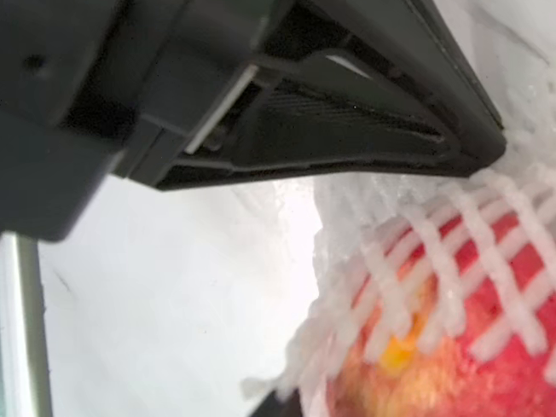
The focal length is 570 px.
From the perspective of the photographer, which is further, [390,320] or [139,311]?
[139,311]

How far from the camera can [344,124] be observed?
12.9 cm

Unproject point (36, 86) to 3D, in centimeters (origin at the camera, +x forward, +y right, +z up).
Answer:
(7.8, -2.6, 1.4)

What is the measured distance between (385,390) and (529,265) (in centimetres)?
3.0

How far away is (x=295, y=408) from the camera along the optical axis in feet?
0.332

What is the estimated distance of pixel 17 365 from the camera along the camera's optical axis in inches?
8.55

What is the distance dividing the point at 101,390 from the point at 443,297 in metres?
0.135

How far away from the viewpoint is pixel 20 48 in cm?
7.4

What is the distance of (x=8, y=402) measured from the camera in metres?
0.216

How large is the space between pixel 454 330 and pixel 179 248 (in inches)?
4.71

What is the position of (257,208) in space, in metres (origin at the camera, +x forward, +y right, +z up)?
(0.185, -0.004, 0.001)

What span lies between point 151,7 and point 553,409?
0.076 metres

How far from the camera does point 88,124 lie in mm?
83

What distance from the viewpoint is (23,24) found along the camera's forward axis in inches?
2.84

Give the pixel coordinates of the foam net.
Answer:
(551, 220)

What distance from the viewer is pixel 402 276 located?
10.1 cm
